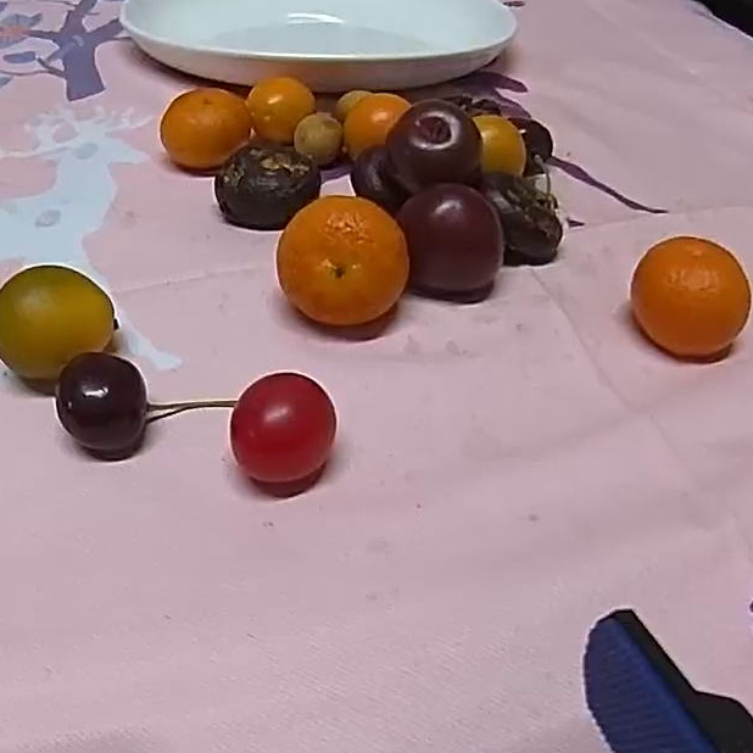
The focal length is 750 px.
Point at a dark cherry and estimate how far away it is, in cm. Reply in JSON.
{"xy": [101, 406], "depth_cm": 21.1}
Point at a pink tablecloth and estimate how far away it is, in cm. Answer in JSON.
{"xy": [290, 584], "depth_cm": 18.5}
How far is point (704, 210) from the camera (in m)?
0.31
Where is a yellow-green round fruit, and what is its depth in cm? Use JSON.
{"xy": [53, 322], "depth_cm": 22.7}
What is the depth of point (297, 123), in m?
0.34
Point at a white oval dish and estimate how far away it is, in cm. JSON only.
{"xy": [319, 21], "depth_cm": 48.6}
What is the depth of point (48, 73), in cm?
44.1
